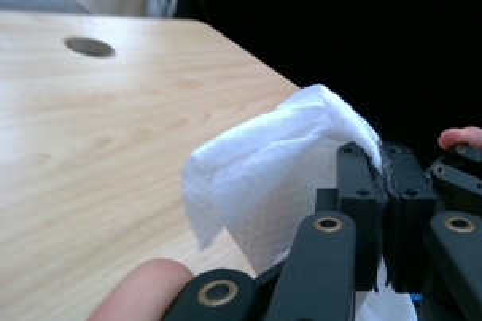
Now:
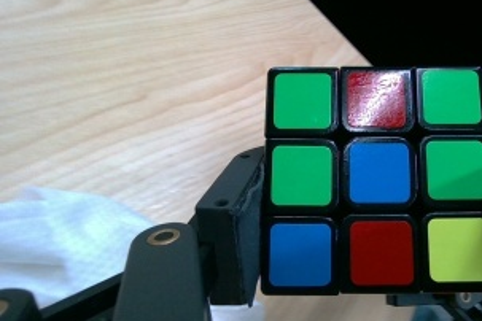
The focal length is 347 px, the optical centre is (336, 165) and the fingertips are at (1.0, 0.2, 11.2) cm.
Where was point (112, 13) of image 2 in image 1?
[149, 140]
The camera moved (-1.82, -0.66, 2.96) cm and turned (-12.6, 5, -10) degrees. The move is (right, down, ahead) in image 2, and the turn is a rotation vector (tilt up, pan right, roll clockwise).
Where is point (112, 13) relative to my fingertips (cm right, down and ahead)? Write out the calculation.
In image 1: (149, 140)
Lens distortion: small
Without the rotation = (149, 140) rotated by (12.6, -5, 10) degrees = (112, 18)
Shift in y = 18 - 13 = 5 px, too small to triangulate
Estimated depth ~ 26.7 cm
Right of the camera ~ -17.5 cm
Down from the camera ~ -11.9 cm
From the fingertips = (right, down, depth) - fingertips = (-17.5, -11.9, 26.7) - (1.0, 0.2, 11.2) = (-18.5, -12.1, 15.5) cm
Between the fingers? no
